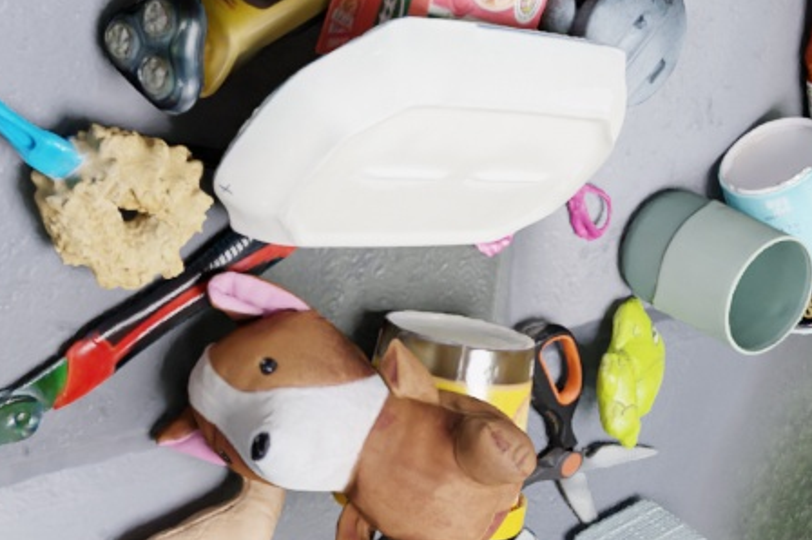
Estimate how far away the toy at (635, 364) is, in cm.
112.4
